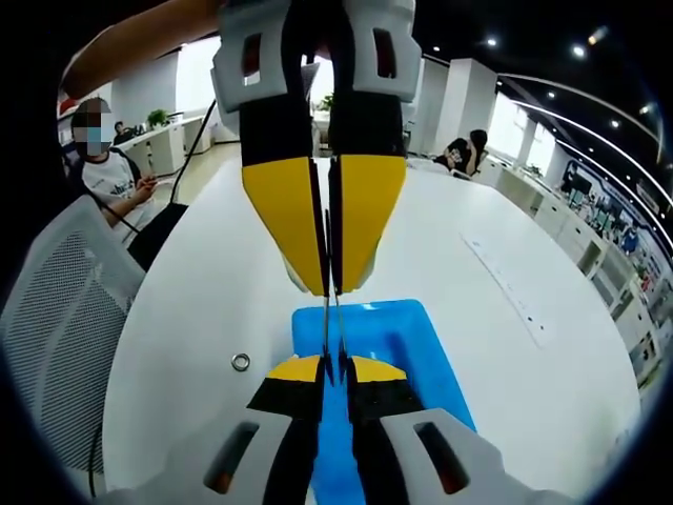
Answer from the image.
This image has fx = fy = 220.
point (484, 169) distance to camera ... 257.9 centimetres.
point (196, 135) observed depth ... 292.6 centimetres.
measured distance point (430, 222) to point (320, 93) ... 332.1 centimetres.
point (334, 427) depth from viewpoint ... 14.8 centimetres.
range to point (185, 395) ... 14.0 centimetres.
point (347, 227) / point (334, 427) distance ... 17.0 centimetres.
